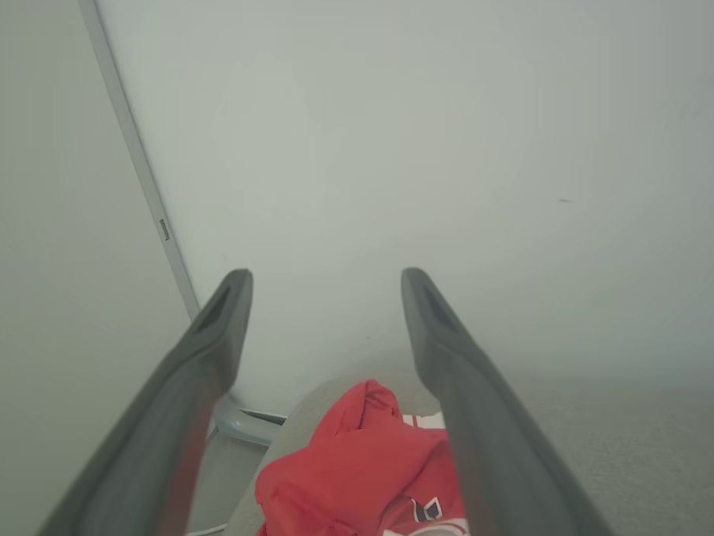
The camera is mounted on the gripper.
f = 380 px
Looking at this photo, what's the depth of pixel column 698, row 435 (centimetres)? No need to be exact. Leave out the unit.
33
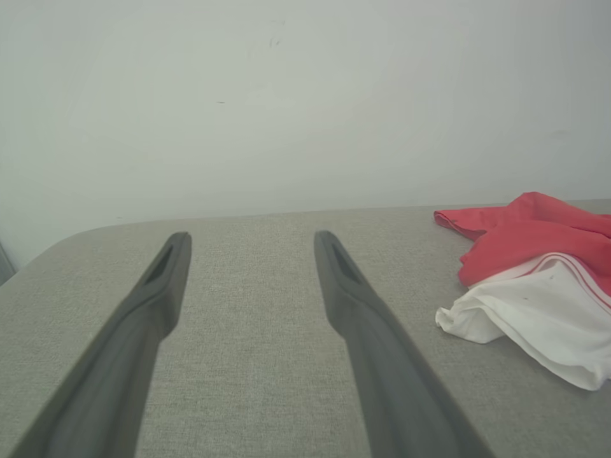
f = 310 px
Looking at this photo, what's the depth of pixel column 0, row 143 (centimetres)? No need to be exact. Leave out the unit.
56
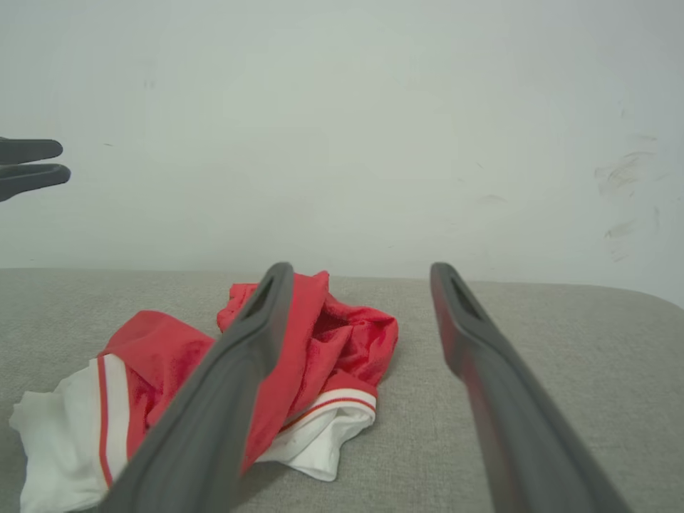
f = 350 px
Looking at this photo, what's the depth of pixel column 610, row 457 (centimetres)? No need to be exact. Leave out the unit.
22
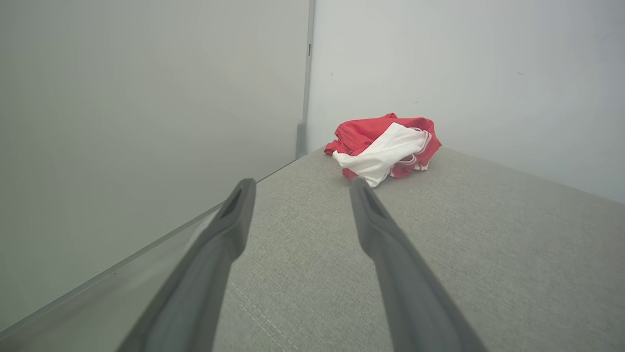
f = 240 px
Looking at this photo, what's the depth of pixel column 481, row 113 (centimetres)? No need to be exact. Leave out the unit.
61
